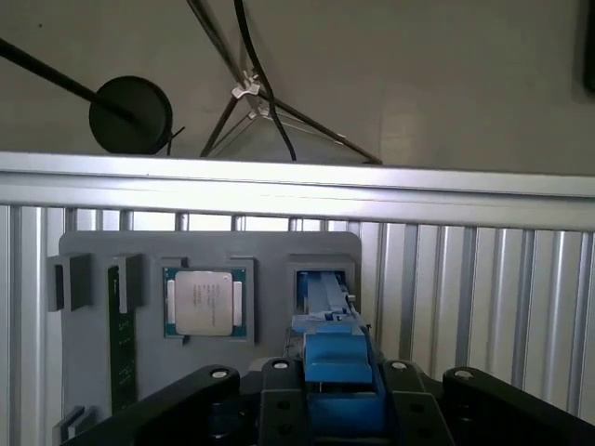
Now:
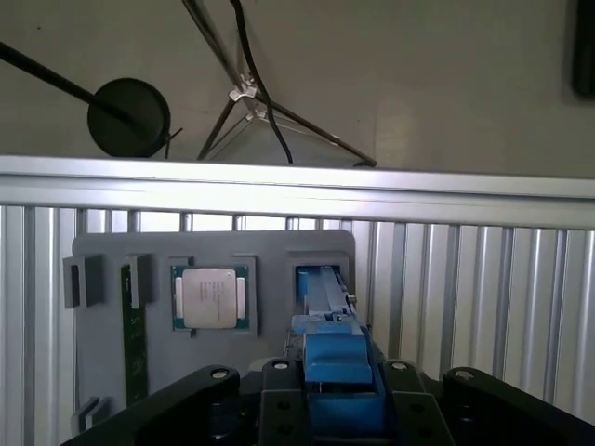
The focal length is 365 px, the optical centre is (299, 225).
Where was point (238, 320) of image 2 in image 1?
[234, 327]
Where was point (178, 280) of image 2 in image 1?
[170, 282]
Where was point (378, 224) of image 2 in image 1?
[388, 226]
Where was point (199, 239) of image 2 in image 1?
[194, 238]
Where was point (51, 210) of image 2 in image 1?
[39, 209]
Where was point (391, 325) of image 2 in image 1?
[401, 333]
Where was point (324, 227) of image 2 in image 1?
[330, 228]
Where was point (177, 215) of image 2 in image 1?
[172, 215]
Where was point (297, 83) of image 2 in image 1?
[301, 81]
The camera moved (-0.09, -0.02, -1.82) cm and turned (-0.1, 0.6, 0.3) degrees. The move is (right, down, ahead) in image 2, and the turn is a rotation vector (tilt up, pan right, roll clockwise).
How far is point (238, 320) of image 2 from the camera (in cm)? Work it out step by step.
In image 1: (234, 327)
Lens distortion: small
Corrected for the turn = (234, 327) rotated by (0.1, -0.6, -0.3) degrees = (231, 327)
Disparity in x = 231 - 238 = -7 px, too small to triangulate
Estimated depth ≈ 25.5 cm
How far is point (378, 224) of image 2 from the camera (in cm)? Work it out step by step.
In image 1: (388, 226)
Lens distortion: small
Corrected for the turn = (388, 226) rotated by (0.1, -0.6, -0.3) degrees = (384, 225)
Disparity in x = 384 - 378 = 6 px, too small to triangulate
Estimated depth ≈ 27.0 cm
